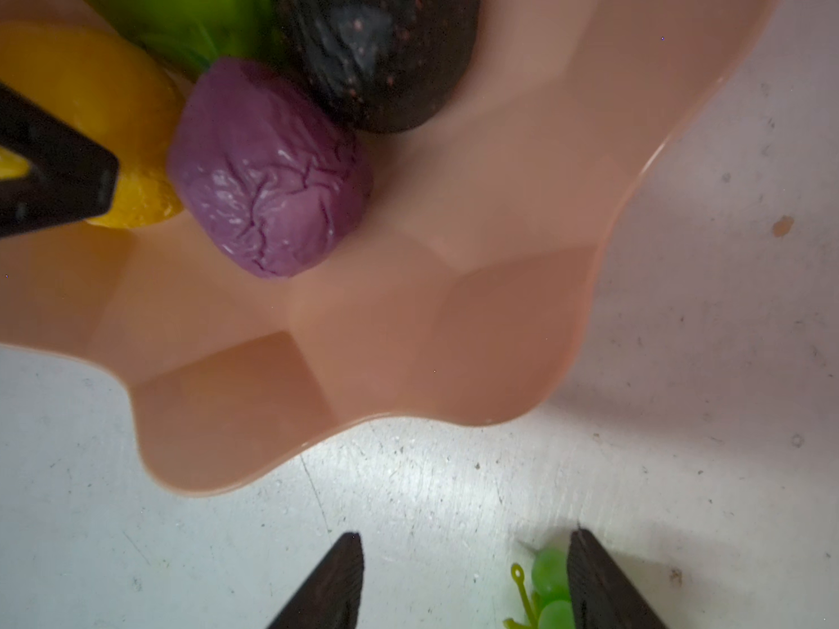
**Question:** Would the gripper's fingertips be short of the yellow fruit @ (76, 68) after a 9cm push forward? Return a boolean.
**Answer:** false

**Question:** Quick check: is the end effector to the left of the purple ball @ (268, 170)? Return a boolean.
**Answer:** false

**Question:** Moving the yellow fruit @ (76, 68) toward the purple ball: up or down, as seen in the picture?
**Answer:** down

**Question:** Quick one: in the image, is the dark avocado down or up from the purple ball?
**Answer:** up

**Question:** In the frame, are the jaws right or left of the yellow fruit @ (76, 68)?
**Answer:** right

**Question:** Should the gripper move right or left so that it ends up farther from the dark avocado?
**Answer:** right

